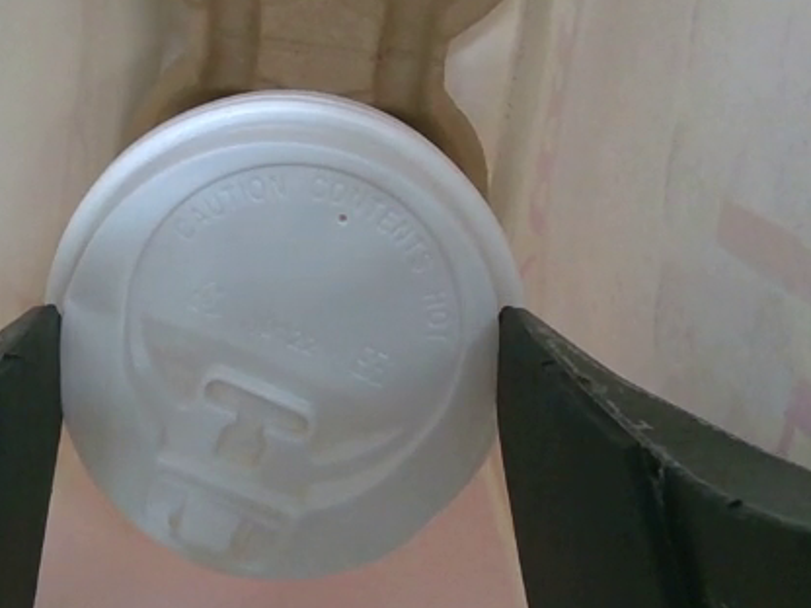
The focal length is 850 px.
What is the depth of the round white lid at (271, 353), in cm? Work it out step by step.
Real size ≈ 8.6 cm
Edges: (230, 571), (321, 96)
Size in pixels = sqrt((321 - 230)^2 + (571 - 96)^2) = 484 px
Depth = focal length * real size / size in pixels = 850 * 8.6 / 484 = 15.1 cm
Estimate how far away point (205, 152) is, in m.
0.140
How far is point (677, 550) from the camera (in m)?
0.077
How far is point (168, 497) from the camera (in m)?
0.150
